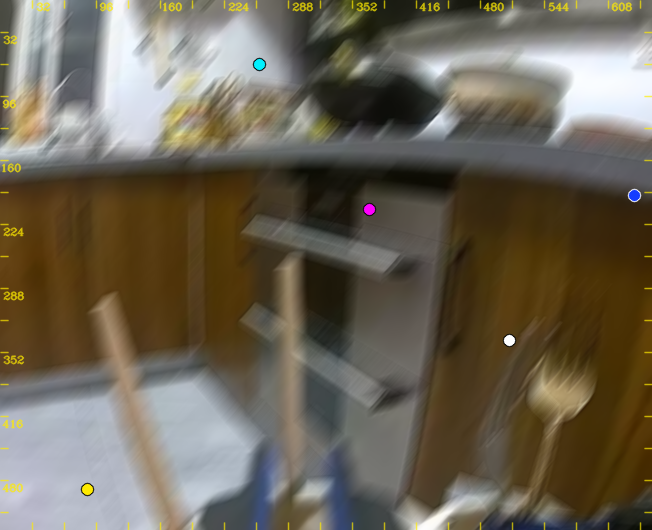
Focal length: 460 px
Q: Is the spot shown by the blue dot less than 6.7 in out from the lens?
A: nope
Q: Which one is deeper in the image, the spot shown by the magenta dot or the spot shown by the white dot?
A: the spot shown by the magenta dot
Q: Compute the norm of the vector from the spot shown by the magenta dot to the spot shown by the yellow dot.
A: 35.8 in
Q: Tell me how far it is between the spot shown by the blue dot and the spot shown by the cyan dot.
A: 67.4 in
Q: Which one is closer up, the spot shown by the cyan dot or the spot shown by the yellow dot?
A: the spot shown by the yellow dot
